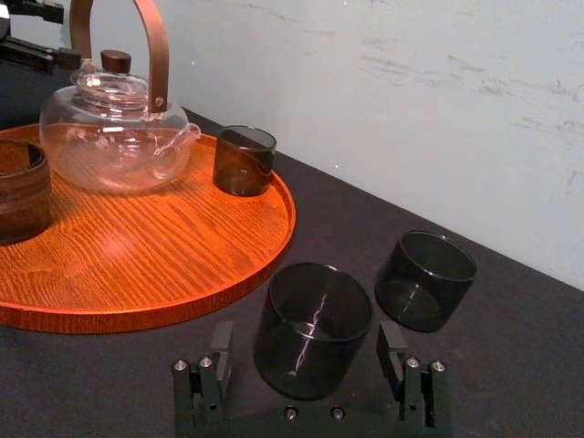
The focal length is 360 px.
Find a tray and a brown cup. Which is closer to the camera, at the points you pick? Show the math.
Tray: at (120, 264), depth ≈ 27.8 cm
Brown cup: at (25, 177), depth ≈ 24.9 cm
Compare the depths: 24.9 < 27.8
Answer: brown cup
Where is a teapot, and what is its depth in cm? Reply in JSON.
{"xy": [114, 137], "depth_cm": 32.1}
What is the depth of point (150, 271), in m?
0.278
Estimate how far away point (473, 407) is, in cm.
24.1
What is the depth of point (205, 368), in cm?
14.8
